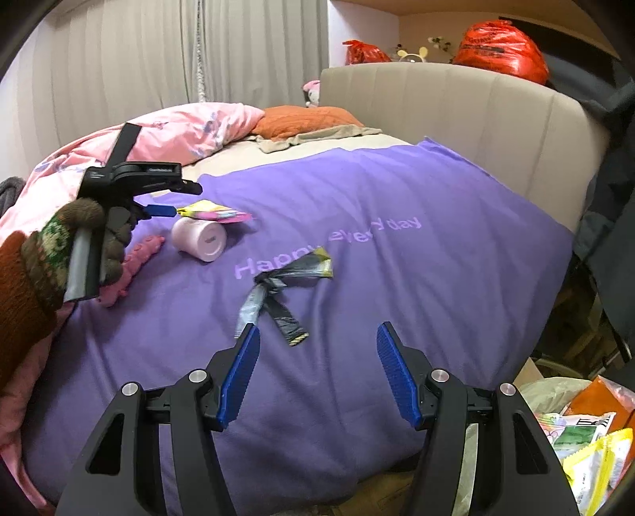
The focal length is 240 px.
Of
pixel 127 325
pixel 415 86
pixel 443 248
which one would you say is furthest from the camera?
pixel 415 86

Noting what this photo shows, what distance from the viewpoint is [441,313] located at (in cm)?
21.3

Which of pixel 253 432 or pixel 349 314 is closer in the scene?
pixel 253 432

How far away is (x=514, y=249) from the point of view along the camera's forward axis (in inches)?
10.80

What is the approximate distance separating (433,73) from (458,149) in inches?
11.39

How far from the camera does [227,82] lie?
1.466 meters

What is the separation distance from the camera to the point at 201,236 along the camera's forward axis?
28.2 centimetres

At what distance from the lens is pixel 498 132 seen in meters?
0.464

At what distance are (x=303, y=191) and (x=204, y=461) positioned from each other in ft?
1.395

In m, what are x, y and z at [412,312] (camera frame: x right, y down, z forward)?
(0.089, 0.043, 0.216)

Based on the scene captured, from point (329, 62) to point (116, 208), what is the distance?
156.4 centimetres

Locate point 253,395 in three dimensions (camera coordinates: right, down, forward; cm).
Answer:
(-4.9, 9.8, 16.4)

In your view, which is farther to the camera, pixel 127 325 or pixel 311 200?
pixel 311 200

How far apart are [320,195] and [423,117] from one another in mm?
606

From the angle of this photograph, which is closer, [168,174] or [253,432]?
[253,432]

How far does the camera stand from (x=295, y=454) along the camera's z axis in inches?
5.19

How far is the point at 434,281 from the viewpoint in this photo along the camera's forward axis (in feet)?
0.804

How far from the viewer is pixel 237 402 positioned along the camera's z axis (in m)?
0.075

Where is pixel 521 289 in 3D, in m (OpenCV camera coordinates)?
(0.246, 0.029, 0.219)

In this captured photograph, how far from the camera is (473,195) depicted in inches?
16.24

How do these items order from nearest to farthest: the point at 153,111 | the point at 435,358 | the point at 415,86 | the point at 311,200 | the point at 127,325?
the point at 435,358, the point at 127,325, the point at 311,200, the point at 415,86, the point at 153,111

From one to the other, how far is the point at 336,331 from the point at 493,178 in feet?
2.096

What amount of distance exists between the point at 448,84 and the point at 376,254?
0.711m
